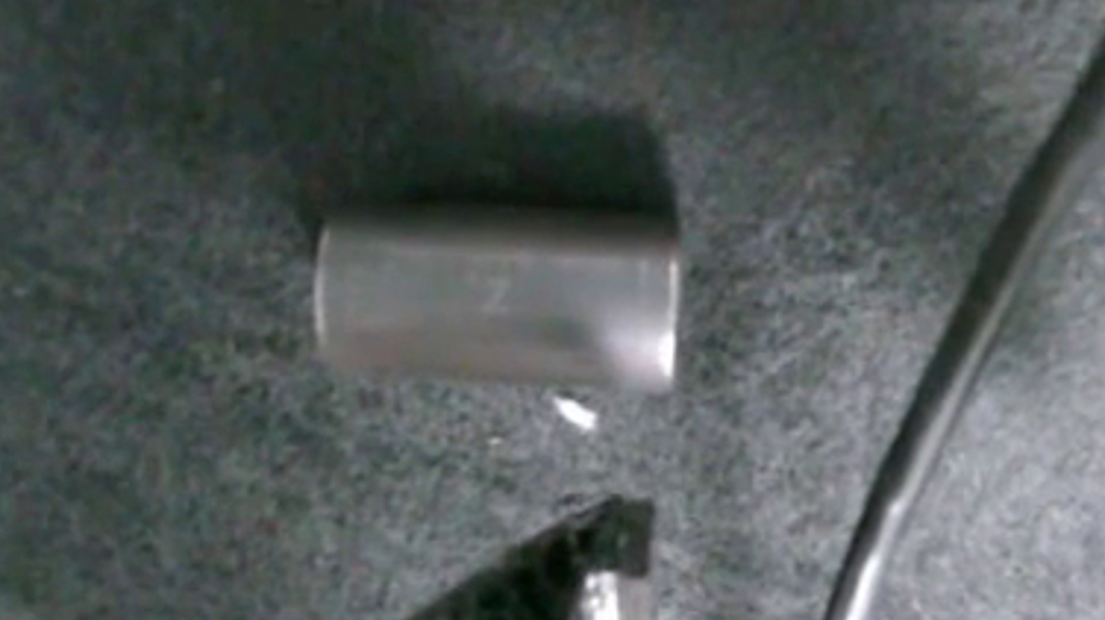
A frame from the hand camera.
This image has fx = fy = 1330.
Looking through the camera, the dark cylindrical sleeve at (495, 304) is about fifteen centimetres away.
The physical length of the dark cylindrical sleeve at (495, 304) comes to roughly four centimetres.
Measured across, the dark cylindrical sleeve at (495, 304) comes to two centimetres.
